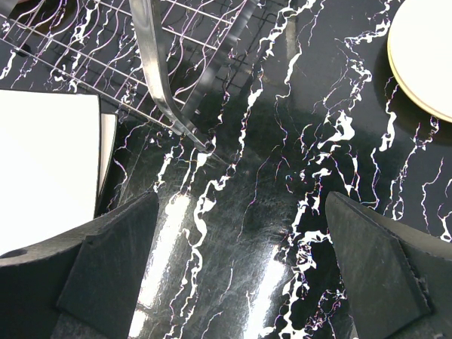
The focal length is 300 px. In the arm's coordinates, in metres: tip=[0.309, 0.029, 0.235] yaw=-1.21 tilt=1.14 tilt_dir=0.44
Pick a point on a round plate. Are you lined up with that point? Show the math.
Round plate: at (435, 51)
Spot straight below the gripper: (273, 223)
Offset right in the image ≈ 0.208 m
Offset up in the image ≈ 0.202 m
Image right, in the arm's axes = (cos(yaw), sin(yaw)) = (cos(-1.21), sin(-1.21)) = (0.353, -0.936)
Image up, in the arm's axes = (-sin(yaw), cos(yaw)) = (0.936, 0.353)
Move = offset right × image right + offset up × image up = 0.208 × (0.353, -0.936) + 0.202 × (0.936, 0.353) = (0.262, -0.123) m
New position = tip + move = (0.309, 0.029) + (0.262, -0.123) = (0.571, -0.094) m
Distance to move = √(0.262² + (-0.123)²) = 0.289 m
Lined up (within 0.02 m)? 0.289 ≥ 0.02, so no
